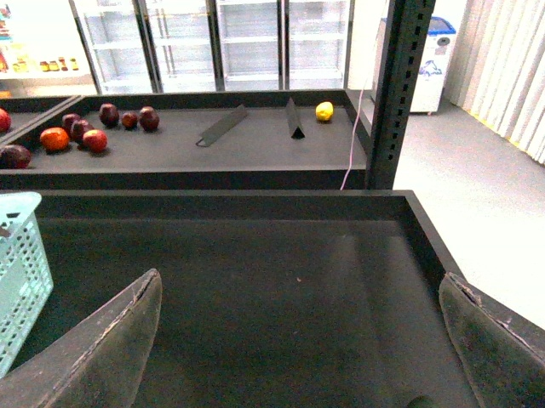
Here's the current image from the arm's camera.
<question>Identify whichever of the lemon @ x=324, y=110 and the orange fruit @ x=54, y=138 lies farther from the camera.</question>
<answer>the lemon</answer>
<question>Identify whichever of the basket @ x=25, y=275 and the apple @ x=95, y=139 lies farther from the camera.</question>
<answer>the apple</answer>
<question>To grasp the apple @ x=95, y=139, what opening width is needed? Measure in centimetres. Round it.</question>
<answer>8 cm</answer>
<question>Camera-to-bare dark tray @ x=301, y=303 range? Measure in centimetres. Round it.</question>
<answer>61 cm</answer>
